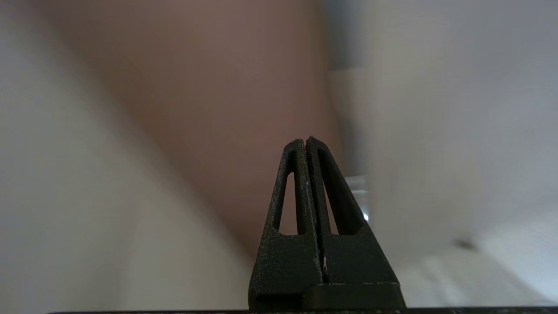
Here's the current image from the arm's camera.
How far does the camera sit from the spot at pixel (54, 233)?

23.2 centimetres

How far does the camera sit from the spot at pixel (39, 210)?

22.7 centimetres

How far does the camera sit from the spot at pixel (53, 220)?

23.5 centimetres

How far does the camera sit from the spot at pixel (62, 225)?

24.1 centimetres

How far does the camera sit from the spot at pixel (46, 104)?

27.8 centimetres

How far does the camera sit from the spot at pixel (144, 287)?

31.2 centimetres

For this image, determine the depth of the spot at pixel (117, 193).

32.2 centimetres

